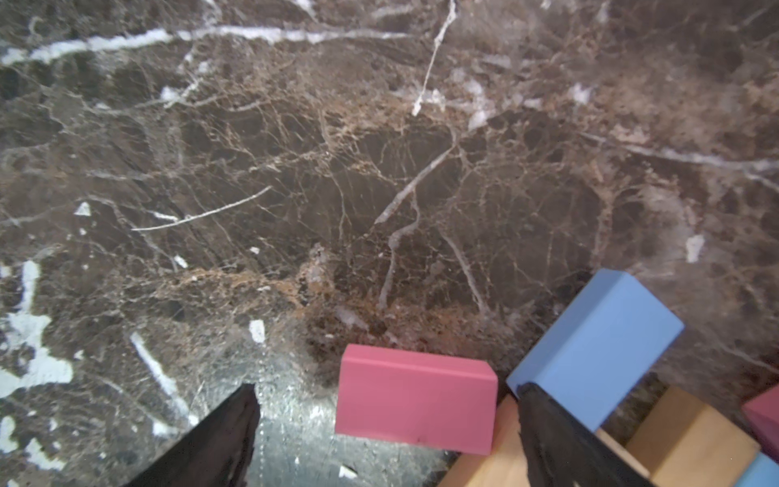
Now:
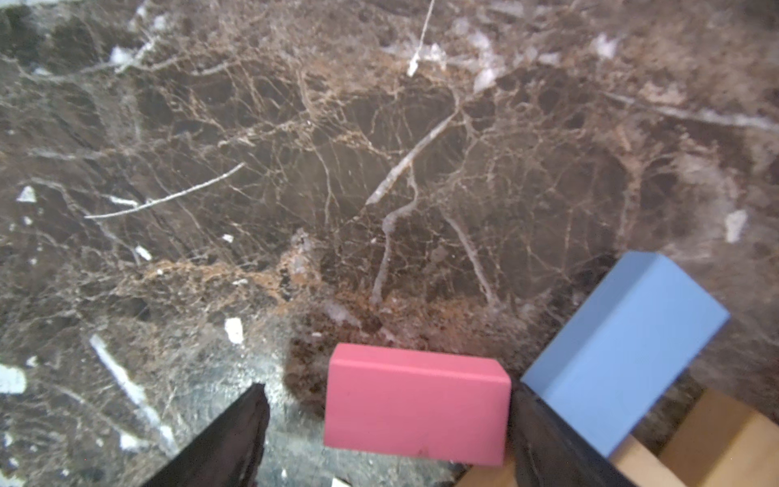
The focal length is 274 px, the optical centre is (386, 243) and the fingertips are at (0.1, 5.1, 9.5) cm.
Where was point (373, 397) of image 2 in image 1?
[379, 390]
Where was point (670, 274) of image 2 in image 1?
[633, 290]
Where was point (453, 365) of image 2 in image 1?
[449, 365]
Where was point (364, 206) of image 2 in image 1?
[373, 225]
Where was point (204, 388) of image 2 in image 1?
[229, 382]
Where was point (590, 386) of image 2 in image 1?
[566, 385]
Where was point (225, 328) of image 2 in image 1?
[249, 329]
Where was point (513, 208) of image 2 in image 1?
[501, 229]
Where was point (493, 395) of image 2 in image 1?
[483, 393]
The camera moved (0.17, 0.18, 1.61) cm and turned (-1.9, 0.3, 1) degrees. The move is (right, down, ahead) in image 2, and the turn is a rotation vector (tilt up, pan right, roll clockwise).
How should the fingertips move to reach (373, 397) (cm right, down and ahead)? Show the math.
Same point in image 1: (379, 390)
Lens distortion: small
Without the rotation = (379, 390) rotated by (1.9, -0.3, -1) degrees = (380, 379)
Shift in y = 379 − 397 = -18 px
Pixels from centre = 379 − 243 = 136 px
Depth = (focal length × move down − pixels from centre × move ahead) ÷ shift = (274 × 0.18 − 136 × 1.61) ÷ (-18) = (49.32 − 218.96) ÷ (-18) = -169.64 ÷ (-18) = 9.4 cm
Right of the camera ≈ -0.5 cm
Down from the camera ≈ 4.9 cm
Offset = (right, down, depth) − fingertips = (-0.5, 4.9, 9.4) − (0.1, 5.1, 9.5) = (-0.6, -0.2, -0.1) cm
Is that point where the fingertips would close? yes
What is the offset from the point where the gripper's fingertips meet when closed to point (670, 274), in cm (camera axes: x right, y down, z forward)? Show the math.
Same point in image 1: (633, 290)
Lens distortion: small
Without the rotation = (633, 290) rotated by (1.9, -0.3, -1) degrees = (630, 276)
Shift in x = 630 − 670 = -40 px
Pixels from centre = 630 − 386 = 244 px
Depth = (focal length × move right − pixels from centre × move ahead) ÷ shift = (274 × 0.17 − 244 × 1.61) ÷ (-40) = (46.58 − 392.84) ÷ (-40) = -346.26 ÷ (-40) = 8.7 cm
Right of the camera = (x − centre x) × depth ÷ focal length = (670 − 386) × 8.7 ÷ 274 = 9.0 cm
Down from the camera = (y − centre y) × depth ÷ focal length = (274 − 243) × 8.7 ÷ 274 = 1.0 cm
Offset = (right, down, depth) − fingertips = (9.0, 1.0, 8.7) − (0.1, 5.1, 9.5) = (8.9, -4.1, -0.8) cm
Is that point where the fingertips would close? no
